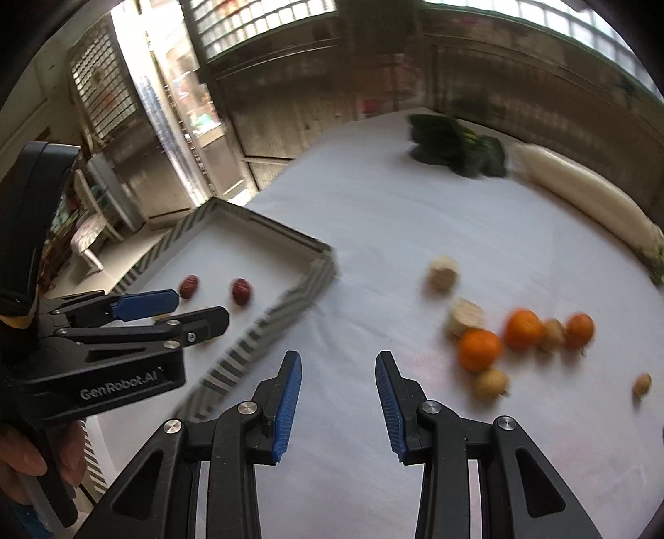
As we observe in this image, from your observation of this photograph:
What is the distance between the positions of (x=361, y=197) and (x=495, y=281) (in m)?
0.187

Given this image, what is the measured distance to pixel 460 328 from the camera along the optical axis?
17.0 cm

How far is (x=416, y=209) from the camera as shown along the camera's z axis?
0.892 ft

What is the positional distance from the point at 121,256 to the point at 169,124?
1.423 m

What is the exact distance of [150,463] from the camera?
1.78 inches

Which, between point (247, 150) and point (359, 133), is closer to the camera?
point (359, 133)

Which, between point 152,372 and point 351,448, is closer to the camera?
point 152,372

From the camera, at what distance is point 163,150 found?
1248 millimetres

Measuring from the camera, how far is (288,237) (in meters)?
0.241

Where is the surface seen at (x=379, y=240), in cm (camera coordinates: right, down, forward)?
(4.5, -5.4, 25.2)

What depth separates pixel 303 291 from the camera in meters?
0.198

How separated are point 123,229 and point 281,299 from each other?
3146mm

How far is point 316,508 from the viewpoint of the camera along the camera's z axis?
0.413ft

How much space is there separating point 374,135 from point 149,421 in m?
0.552

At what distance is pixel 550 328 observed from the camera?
0.144 metres

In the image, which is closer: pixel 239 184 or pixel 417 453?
pixel 417 453

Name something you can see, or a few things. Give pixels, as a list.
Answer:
- long white radish [581,191]

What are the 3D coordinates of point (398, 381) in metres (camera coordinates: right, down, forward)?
(0.025, 0.034, 0.094)
